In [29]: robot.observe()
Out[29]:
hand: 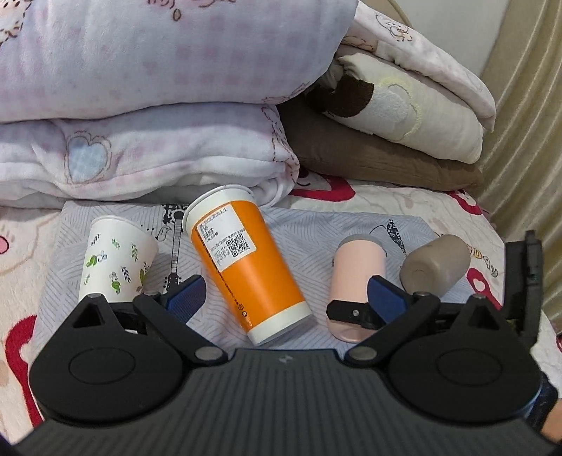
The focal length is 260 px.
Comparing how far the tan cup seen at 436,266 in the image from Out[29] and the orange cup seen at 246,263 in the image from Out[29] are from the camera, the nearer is the orange cup.
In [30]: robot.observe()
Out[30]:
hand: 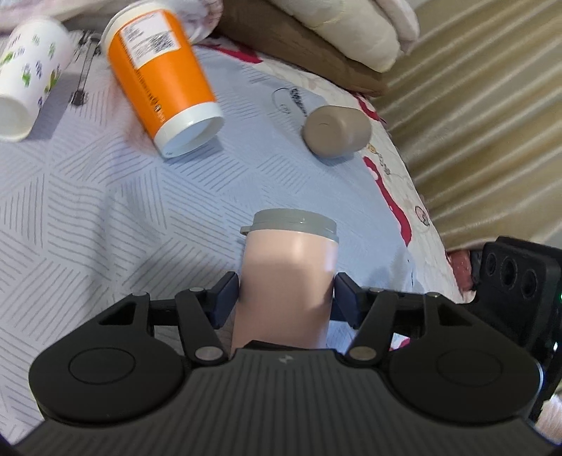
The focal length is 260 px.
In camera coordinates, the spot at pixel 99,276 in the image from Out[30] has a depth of 5.0 in.
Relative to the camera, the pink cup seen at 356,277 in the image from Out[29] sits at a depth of 9.8 in.
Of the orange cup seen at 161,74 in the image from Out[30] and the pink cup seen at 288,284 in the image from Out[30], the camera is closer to the pink cup.
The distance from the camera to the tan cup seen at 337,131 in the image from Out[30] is 12.7 in.
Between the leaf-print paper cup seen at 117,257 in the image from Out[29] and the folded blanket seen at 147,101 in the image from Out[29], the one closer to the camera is the leaf-print paper cup.
